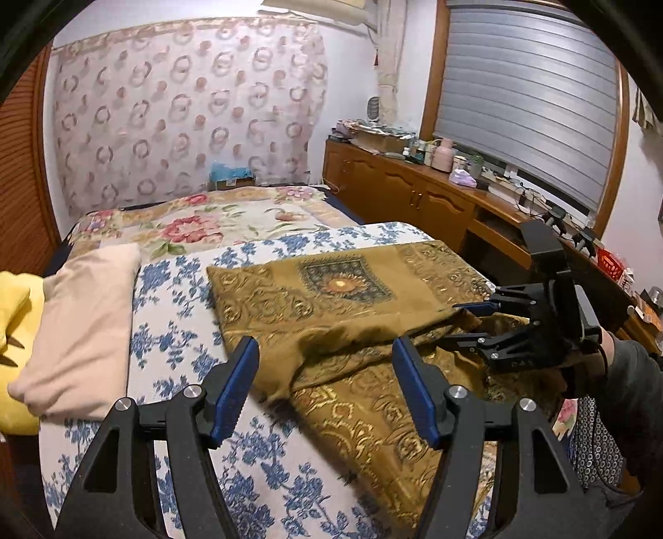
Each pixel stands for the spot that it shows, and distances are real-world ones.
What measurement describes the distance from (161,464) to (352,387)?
0.552ft

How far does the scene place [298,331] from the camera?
0.214 m

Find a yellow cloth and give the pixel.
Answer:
[17,315]

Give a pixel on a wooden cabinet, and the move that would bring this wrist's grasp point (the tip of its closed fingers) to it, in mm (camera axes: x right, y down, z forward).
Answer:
(414, 195), offset (548, -553, 1317)

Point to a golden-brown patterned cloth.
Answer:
[356, 315]

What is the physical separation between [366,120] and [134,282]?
242.6 centimetres

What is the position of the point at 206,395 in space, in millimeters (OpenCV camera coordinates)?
(-39, 38, 72)

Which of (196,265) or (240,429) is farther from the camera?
(196,265)

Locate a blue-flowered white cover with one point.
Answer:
(174, 315)

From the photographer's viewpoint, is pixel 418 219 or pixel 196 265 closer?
pixel 196 265

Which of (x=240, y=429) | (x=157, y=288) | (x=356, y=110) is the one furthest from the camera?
(x=356, y=110)

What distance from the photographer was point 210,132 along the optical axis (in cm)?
154.8

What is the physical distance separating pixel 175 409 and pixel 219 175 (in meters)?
1.973

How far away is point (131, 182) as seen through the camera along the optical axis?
140.1cm

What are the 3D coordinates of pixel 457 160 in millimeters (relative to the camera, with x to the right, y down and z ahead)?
(852, -770, 1368)

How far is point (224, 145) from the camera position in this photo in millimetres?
1661

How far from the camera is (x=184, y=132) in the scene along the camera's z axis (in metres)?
1.437

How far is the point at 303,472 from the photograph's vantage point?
0.149 metres

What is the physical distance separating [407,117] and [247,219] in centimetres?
156.4

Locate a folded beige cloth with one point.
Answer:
(83, 324)

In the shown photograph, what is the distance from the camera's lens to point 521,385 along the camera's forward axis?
20.6cm

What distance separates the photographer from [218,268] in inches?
11.16
